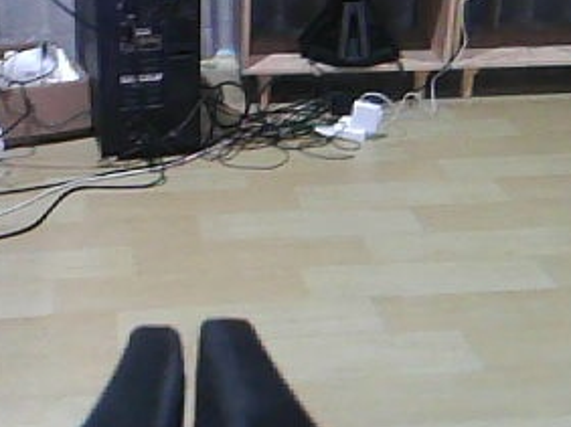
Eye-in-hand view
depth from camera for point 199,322 Around 1.846 meters.
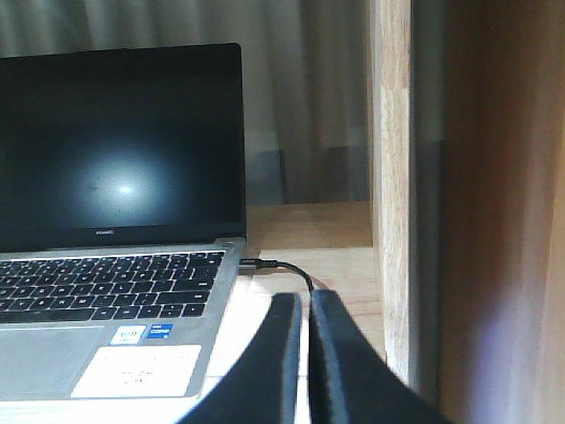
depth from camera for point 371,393 Around 0.077 meters.
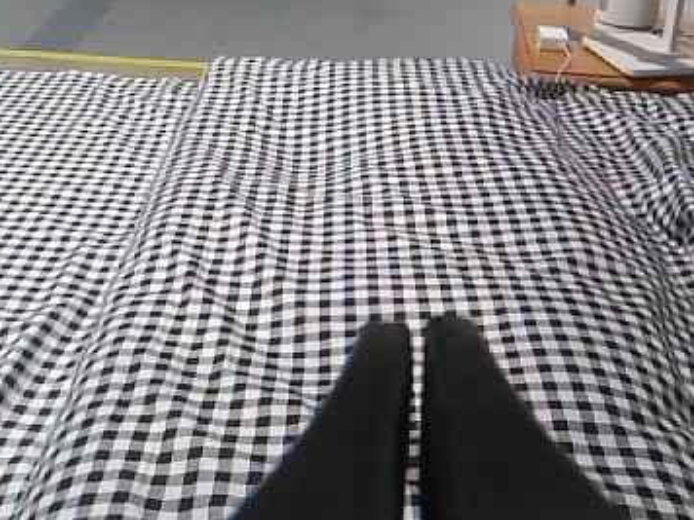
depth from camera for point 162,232 Around 0.938 meters.
